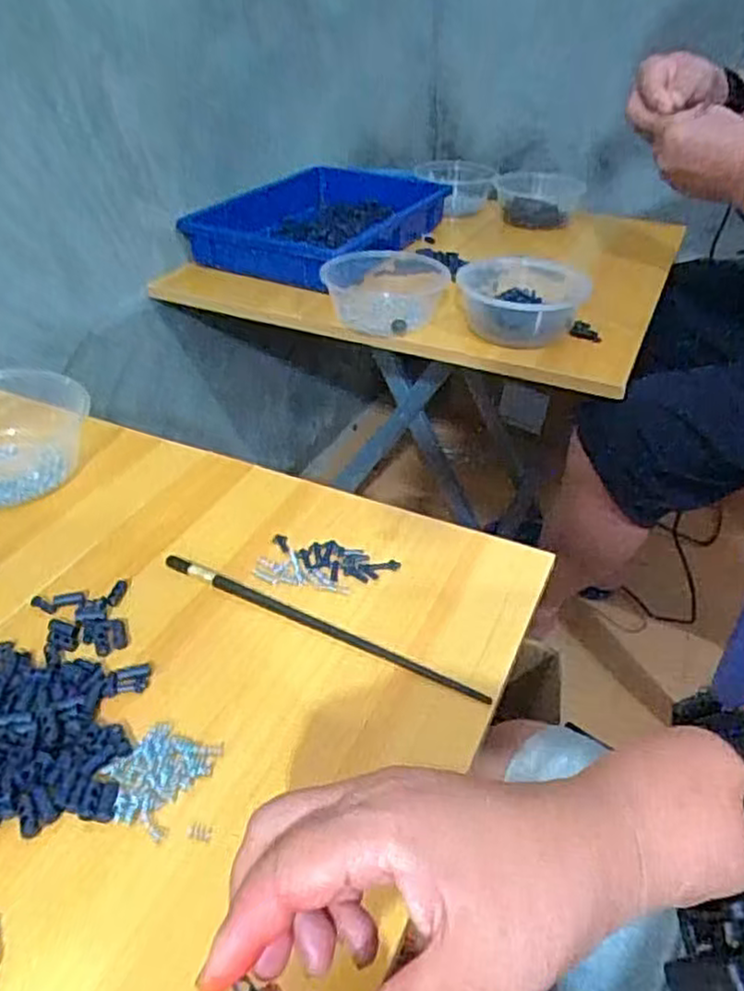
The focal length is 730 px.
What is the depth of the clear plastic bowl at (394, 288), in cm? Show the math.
Edges: (320, 279), (451, 280)
Real size across the view ≈ 14.7 cm
Apparent size = √((451 − 320)² + (280 − 279)²) = 131 px
Depth = focal length × real size ÷ apparent size = 730 × 14.7 ÷ 131 = 81.9 cm
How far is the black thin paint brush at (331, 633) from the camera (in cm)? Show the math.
Edges: (167, 558), (492, 700)
Real size across the view ≈ 21.9 cm
Apparent size = √((492 − 167)² + (700 − 558)²) = 355 px
Depth = focal length × real size ÷ apparent size = 730 × 21.9 ÷ 355 = 45.0 cm
